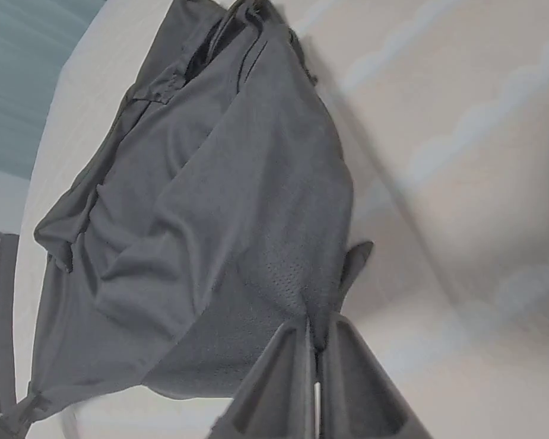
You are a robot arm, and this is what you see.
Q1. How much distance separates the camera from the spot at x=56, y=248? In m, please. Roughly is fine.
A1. About 0.41m from the camera.

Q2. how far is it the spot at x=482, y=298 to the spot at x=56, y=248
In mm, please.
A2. Close to 496mm.

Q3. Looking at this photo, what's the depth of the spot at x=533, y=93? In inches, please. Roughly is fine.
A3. Looks like 4in.

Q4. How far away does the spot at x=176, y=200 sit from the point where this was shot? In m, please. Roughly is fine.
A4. The camera is 0.22m from the spot at x=176, y=200.

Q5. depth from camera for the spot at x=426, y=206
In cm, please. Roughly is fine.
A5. Roughly 14cm.

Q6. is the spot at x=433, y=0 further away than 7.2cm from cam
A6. Yes.

